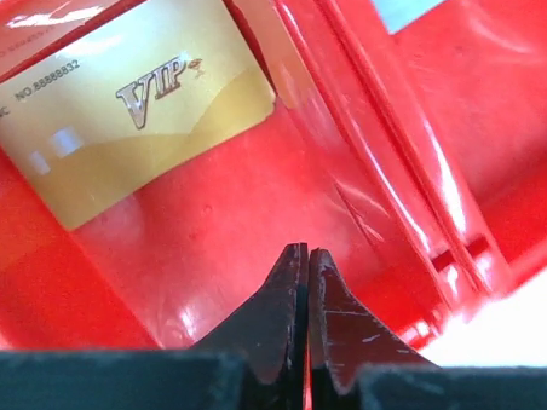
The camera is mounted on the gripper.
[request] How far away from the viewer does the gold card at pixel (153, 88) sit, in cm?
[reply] 19.2 cm.
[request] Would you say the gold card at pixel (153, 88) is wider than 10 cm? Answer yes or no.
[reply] No.
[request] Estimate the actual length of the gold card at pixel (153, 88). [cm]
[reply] 9.5 cm.
